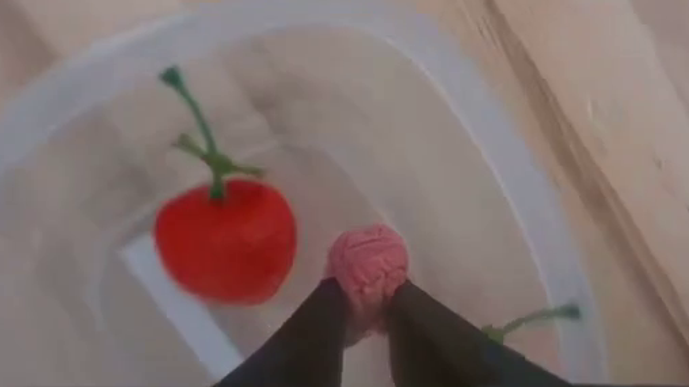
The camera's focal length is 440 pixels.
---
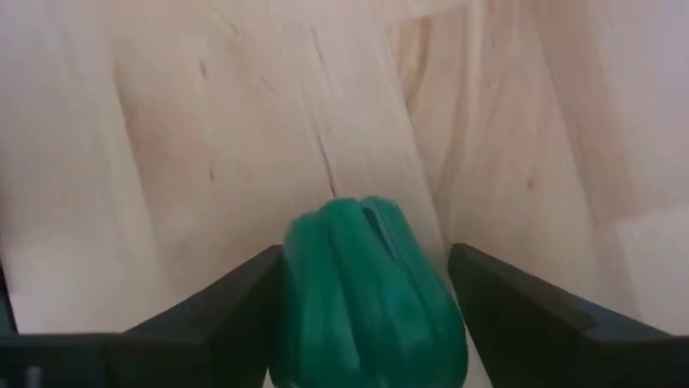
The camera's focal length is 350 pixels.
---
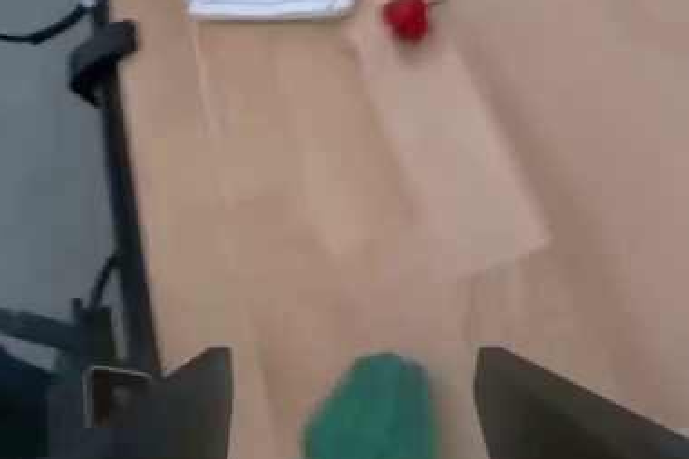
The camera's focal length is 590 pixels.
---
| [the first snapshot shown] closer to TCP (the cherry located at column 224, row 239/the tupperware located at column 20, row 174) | The cherry |
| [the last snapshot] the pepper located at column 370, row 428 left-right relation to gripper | Right |
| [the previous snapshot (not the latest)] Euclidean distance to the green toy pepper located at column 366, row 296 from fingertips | 3.1cm |
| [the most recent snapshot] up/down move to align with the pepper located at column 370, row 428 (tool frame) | 7.1cm down |
